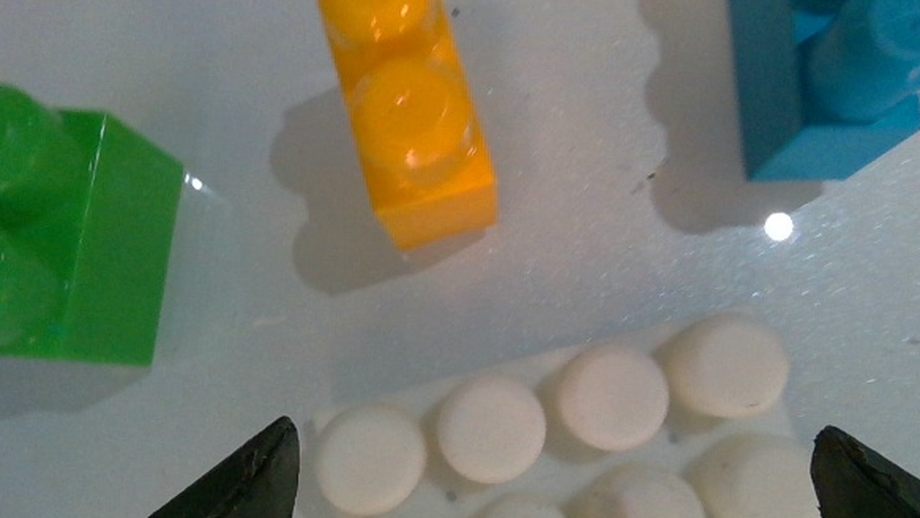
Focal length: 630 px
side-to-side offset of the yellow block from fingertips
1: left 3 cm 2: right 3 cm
1
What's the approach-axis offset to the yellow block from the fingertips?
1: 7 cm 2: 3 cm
1
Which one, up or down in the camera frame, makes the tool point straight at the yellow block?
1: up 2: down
1
